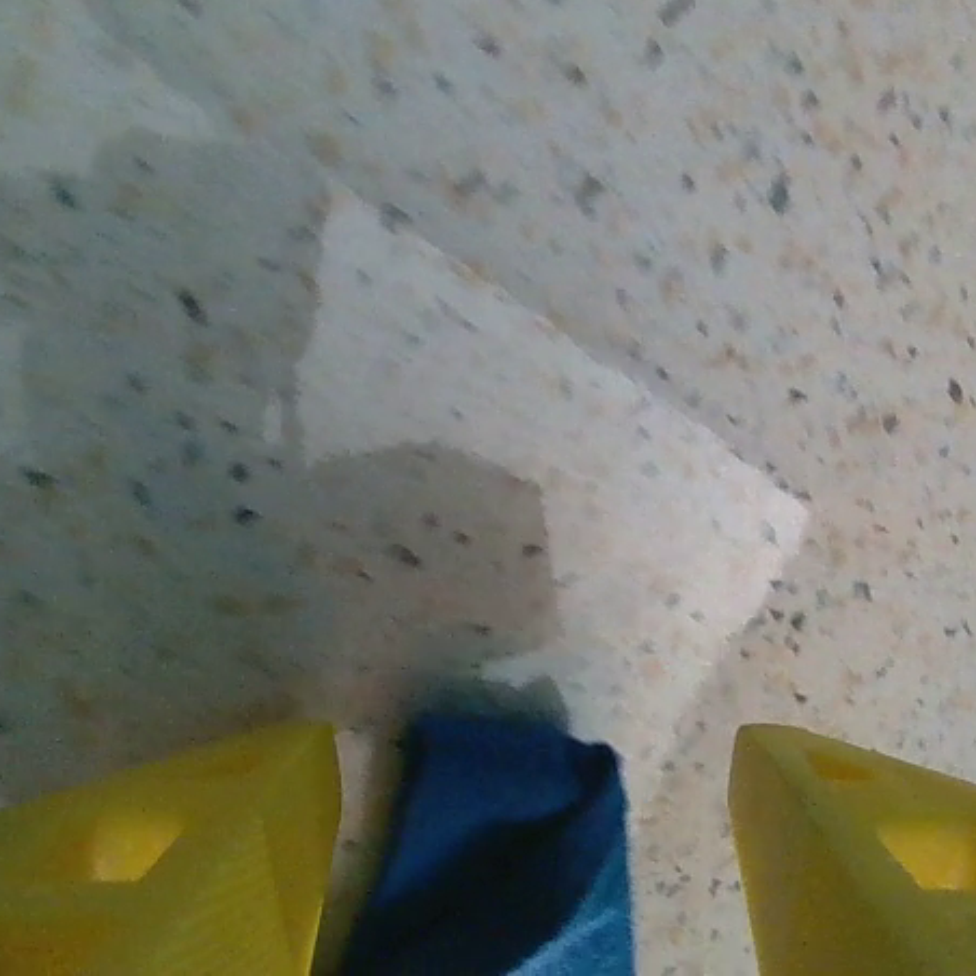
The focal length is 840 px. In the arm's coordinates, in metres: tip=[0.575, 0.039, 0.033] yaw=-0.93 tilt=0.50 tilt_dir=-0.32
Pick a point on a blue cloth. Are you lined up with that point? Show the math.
Blue cloth: pixel (506, 873)
Going straight down, the gripper lands at: (484, 703)
Gap right in the image ~ 0.000 m
Gap up in the image ~ -0.019 m
Image right, in the arm's axes = (cos(yaw), sin(yaw)) = (cos(-0.93), sin(-0.93)) = (0.598, -0.802)
Image up, in the arm's axes = (-sin(yaw), cos(yaw)) = (0.802, 0.598)
Move = gap right * image right + gap up * image up = 0.000 * (0.598, -0.802) + (-0.019) * (0.802, 0.598) = (-0.015, -0.011) m
Goal = tip + move = (0.575, 0.039) + (-0.015, -0.011) = (0.560, 0.028) m
Distance to move = sqrt((-0.015)**2 + (-0.011)**2) = 0.019 m
Lined up (within 0.02 m)? 0.019 < 0.02, so yes
